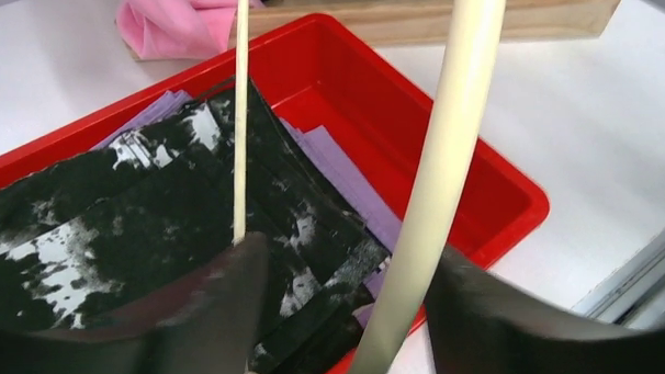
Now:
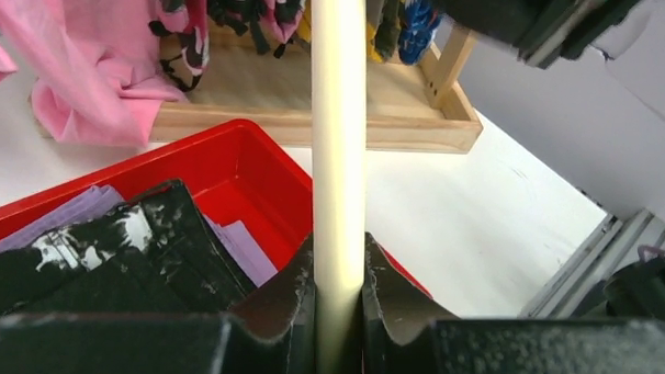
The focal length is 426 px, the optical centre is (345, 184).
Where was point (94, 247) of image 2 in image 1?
[164, 145]
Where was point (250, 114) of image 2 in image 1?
[331, 11]
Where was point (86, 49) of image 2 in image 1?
out of view
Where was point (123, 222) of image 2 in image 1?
[190, 119]
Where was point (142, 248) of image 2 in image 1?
[211, 146]
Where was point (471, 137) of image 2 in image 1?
[604, 13]
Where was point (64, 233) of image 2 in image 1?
[136, 133]
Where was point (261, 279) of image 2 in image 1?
[344, 183]
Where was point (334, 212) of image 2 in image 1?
moved
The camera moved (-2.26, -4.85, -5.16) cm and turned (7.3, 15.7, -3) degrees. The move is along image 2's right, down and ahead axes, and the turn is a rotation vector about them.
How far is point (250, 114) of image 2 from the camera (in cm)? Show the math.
In image 1: (331, 11)
Lens distortion: small
Without the rotation = (331, 11) rotated by (-7.3, -15.7, 3) degrees = (221, 62)
Shift in y = 62 - 114 = -52 px
Pixels from centre = 62 - 184 = -122 px
Depth = (focal length × move down - pixels from centre × move ahead) / shift = (426 × (-4.85) - (-122) × (-5.16)) / (-52) = (-2066.1 - 629.52) / (-52) = -2695.62 / (-52) = 51.8 cm
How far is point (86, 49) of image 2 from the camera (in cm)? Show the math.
In image 1: out of view, so can't triangulate
Depth ≈ 45.7 cm
